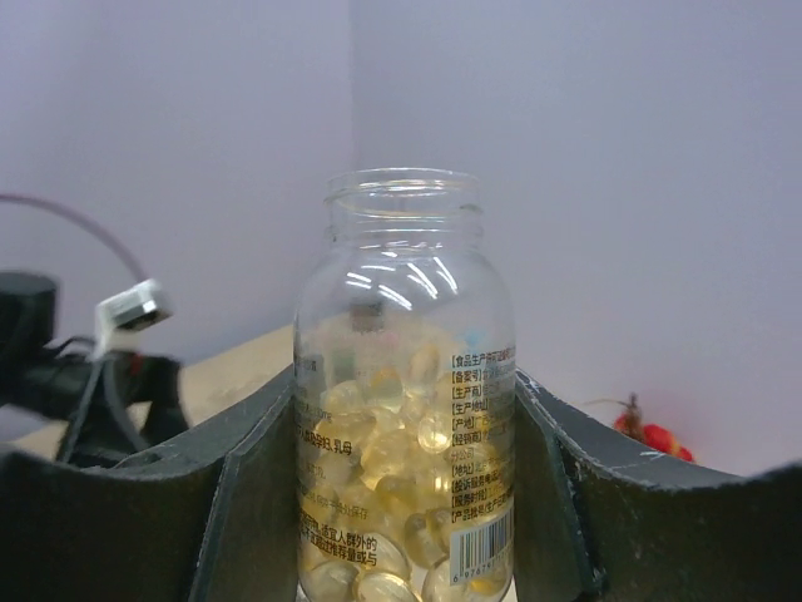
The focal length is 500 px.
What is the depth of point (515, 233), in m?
0.77
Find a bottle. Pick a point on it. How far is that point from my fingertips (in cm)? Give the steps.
Where the fingertips would meet: at (406, 368), depth ≈ 14.9 cm
Bottle: at (405, 329), depth ≈ 9.8 cm
Forward = object depth − fingertip depth = 9.8 − 14.9 = -5.1 cm
Right of the fingertips ≈ 0.0 cm
Down from the fingertips ≈ -1.4 cm
Straight-line distance = √(forward² + right² + down²) = √((-5.1)² + 0.0² + (-1.4)²) = 5.3 cm
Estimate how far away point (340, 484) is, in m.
0.10
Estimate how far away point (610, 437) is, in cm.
8.8
